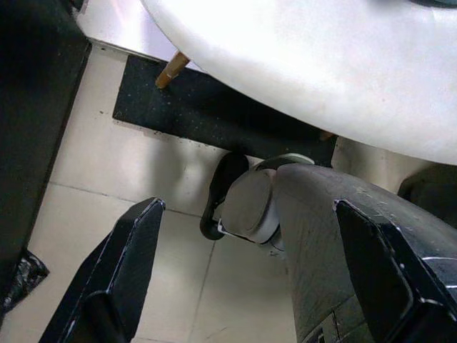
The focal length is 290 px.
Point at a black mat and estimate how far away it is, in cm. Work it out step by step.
Location: (207, 114)
Opposite edges: (121, 85), (333, 145)
Apparent span = √((333 − 121)² + (145 − 85)²) = 220 px
True span ≈ 47.7 cm
Depth = focal length × true span / apparent span = 290 × 47.7 / 220 = 62.9 cm
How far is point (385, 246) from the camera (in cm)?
7.9
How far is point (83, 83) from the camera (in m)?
0.600
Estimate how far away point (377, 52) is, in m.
0.203
